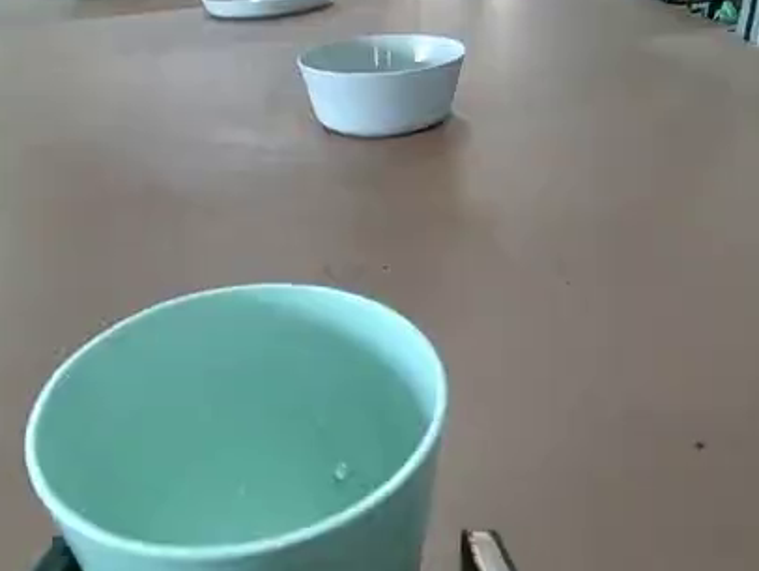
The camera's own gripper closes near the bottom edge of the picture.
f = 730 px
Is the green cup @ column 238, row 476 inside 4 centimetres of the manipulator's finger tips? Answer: yes
